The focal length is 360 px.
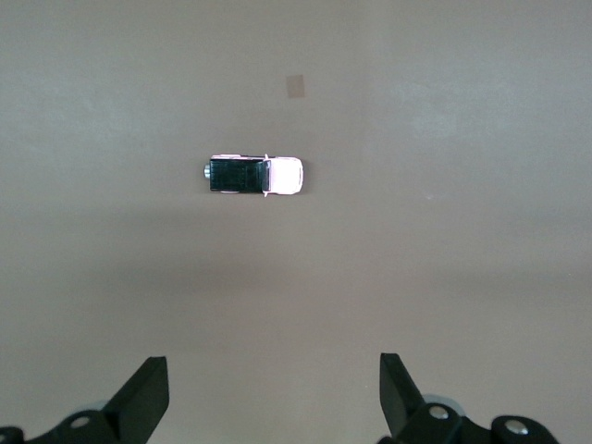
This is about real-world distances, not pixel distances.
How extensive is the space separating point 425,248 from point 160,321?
42.5 cm

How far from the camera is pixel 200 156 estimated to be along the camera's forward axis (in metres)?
0.514

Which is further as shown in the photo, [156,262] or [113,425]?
[156,262]

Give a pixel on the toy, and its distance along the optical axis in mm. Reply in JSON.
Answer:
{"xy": [255, 174], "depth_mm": 480}

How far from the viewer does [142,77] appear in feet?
1.616

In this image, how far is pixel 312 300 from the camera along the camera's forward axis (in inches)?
21.69

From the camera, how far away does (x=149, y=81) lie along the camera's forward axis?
0.494 metres

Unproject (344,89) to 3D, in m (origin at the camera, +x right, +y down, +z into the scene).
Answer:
(0.062, -0.187, 0.489)

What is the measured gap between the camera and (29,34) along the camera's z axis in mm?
485

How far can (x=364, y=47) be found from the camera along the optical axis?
0.477m

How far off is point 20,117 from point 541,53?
72.3cm

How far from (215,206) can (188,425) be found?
14.94 inches

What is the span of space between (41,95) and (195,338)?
418 millimetres

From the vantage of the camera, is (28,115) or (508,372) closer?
(28,115)

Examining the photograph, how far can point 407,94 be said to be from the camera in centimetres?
48.7

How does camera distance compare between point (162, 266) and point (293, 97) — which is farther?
point (162, 266)

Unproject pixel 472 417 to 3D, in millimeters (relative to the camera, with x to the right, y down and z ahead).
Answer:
(285, 315, 583)

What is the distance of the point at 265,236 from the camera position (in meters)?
0.534
